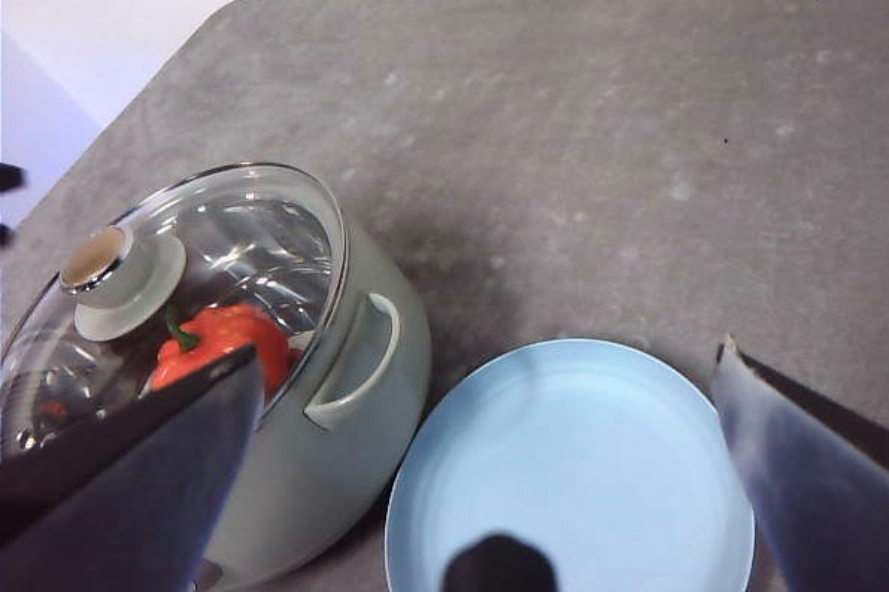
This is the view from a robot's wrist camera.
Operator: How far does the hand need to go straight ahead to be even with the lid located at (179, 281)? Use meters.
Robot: I'd say 0.204 m.
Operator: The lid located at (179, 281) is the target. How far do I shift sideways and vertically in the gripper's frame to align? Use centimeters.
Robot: You'd move 16.1 cm to the left and 7.9 cm down.
